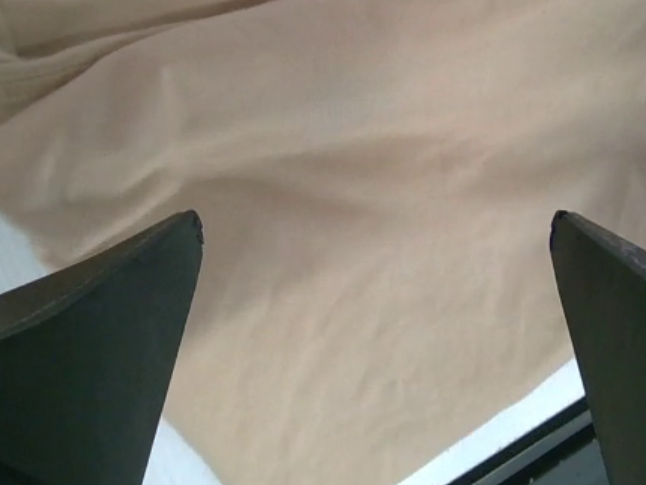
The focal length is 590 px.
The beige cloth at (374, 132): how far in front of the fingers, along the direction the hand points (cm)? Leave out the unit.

8.4

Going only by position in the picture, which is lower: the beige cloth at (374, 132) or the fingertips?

the fingertips

